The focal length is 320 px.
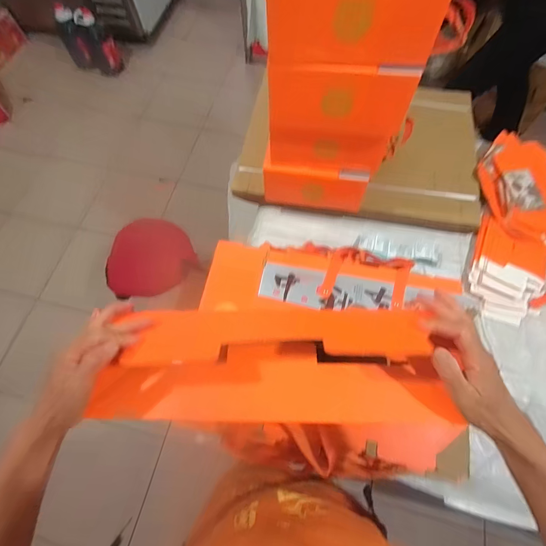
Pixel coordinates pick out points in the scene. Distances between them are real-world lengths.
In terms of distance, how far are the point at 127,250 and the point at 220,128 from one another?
1178 mm

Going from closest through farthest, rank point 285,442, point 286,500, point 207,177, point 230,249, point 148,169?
point 286,500 → point 285,442 → point 230,249 → point 207,177 → point 148,169

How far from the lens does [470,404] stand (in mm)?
303

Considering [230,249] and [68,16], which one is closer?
[230,249]

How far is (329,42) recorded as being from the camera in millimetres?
479

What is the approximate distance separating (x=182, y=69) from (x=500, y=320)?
247.1 centimetres

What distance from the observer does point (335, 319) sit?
1.289ft

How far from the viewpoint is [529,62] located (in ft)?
4.289

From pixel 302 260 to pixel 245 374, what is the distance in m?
0.402

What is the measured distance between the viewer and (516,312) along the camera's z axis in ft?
2.543

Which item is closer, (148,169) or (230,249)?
(230,249)

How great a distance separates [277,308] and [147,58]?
2546 millimetres

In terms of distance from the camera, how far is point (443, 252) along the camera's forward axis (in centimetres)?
85.0

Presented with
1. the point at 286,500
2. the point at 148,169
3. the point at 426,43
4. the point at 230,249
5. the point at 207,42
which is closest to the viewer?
the point at 286,500

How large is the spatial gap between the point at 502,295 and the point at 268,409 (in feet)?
2.319

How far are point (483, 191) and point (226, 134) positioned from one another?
1.473 meters

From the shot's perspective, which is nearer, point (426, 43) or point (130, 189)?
point (426, 43)

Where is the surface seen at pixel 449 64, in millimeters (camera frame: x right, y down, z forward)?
(1088, -1287, 2000)

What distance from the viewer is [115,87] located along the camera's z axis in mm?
2199

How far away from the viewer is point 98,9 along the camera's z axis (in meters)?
1.994

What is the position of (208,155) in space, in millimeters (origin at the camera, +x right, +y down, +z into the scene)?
(-365, -663, 1826)

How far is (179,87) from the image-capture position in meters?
2.225

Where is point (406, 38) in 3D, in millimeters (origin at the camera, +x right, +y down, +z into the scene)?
(189, -330, 456)
